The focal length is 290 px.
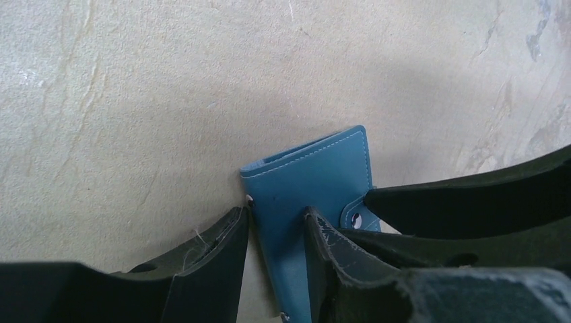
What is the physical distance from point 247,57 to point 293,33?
30 millimetres

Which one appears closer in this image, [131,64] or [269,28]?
[131,64]

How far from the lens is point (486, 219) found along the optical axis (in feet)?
0.416

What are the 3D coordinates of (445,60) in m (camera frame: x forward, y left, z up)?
(0.218, -0.118, 0.079)

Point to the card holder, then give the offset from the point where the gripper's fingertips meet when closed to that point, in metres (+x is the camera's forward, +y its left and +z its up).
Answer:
(316, 168), offset (0.009, -0.022, 0.023)

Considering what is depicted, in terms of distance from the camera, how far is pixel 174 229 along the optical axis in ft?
0.451

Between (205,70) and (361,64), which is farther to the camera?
(361,64)

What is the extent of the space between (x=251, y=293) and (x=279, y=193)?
0.064 m

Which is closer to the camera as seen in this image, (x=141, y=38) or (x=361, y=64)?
(x=141, y=38)

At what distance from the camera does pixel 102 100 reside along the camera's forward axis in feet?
0.376

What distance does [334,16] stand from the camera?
6.41 inches

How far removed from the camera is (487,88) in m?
0.254

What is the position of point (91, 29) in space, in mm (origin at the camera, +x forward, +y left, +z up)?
(109, 76, 51)

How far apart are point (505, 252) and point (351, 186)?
3.92 inches

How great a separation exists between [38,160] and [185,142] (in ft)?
0.176

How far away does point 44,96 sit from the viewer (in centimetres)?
10.6

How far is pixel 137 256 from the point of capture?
0.429ft

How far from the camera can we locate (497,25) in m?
0.246
